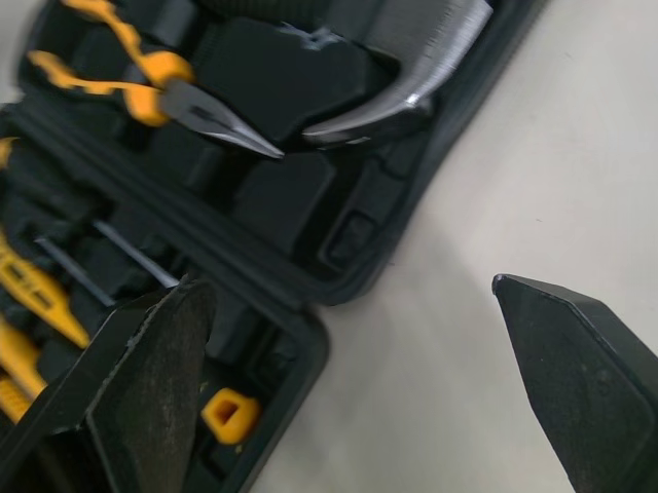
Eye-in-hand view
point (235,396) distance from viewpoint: 165 millimetres
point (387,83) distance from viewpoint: 153 millimetres
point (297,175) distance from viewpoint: 163 millimetres
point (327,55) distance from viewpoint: 156 millimetres
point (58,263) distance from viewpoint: 199 millimetres
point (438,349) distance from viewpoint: 162 millimetres
